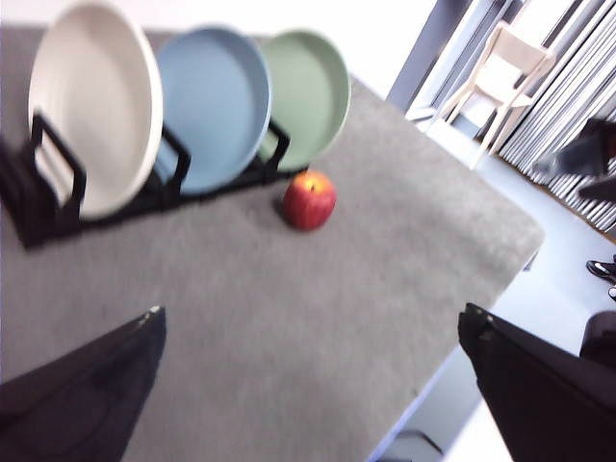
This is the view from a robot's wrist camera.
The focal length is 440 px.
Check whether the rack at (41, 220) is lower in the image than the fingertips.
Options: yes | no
no
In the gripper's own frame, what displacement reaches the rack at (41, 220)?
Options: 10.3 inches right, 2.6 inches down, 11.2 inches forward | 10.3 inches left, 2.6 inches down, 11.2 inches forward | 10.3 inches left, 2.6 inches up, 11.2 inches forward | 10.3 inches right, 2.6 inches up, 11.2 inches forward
10.3 inches left, 2.6 inches down, 11.2 inches forward
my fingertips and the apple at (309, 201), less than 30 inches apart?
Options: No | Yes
Yes
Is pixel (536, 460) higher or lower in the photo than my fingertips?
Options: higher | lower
lower
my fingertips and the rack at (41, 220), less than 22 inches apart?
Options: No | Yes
Yes
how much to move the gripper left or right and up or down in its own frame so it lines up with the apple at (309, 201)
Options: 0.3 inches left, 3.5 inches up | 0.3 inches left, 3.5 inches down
0.3 inches left, 3.5 inches down
